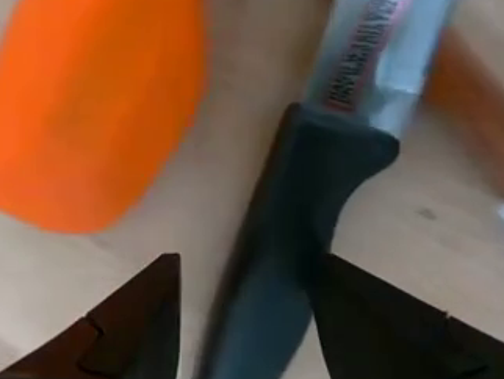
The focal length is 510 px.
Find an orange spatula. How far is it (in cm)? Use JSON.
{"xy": [94, 82], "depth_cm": 9.1}
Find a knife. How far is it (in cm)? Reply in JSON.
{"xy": [335, 149], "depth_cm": 9.6}
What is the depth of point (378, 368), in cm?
7.6
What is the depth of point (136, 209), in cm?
12.2
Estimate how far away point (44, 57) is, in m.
0.09
